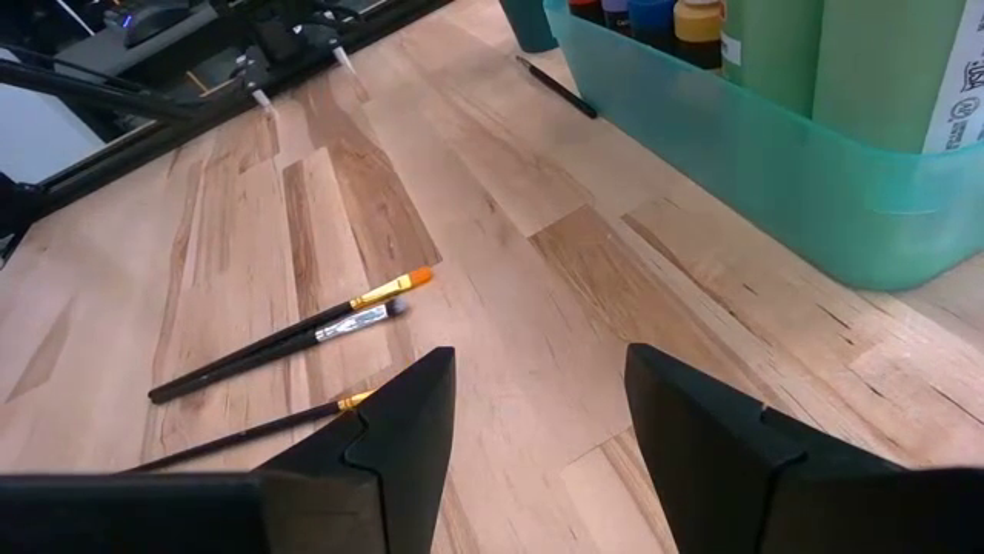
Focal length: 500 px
(1) As the gripper's camera sees it, which way, up or down, to aim at the green tray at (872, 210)?
Solution: up
(2) What is the depth gap between the gripper fingertips and the thin paintbrush at (408, 282), along the approach direction only in m?
Solution: 0.156 meters
(3) Going 0.04 meters along the direction the fingers point: short of the green tray still? Return a boolean.
Solution: true
